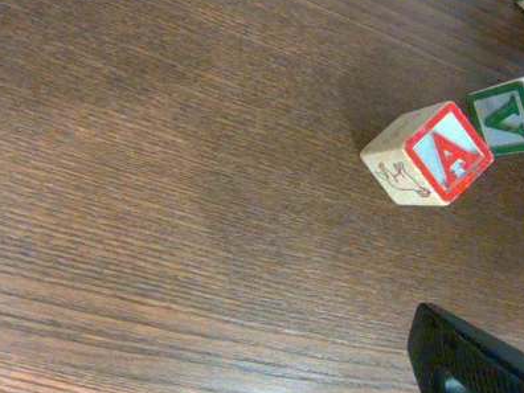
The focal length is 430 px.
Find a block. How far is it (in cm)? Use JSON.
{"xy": [426, 158], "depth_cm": 16.1}
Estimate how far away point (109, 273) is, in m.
0.168
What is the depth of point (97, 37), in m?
0.172
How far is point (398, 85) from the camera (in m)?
0.194
